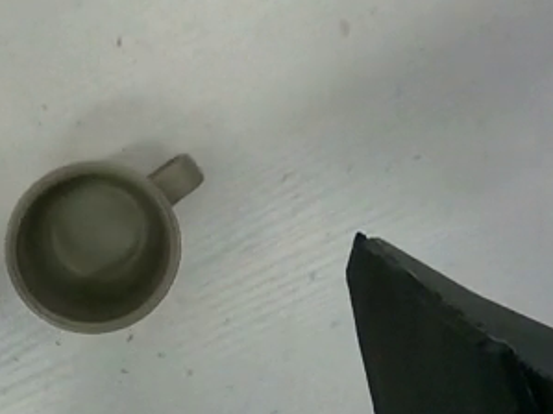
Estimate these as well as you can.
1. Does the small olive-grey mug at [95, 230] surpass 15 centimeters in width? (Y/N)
N
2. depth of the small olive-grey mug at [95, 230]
324 millimeters
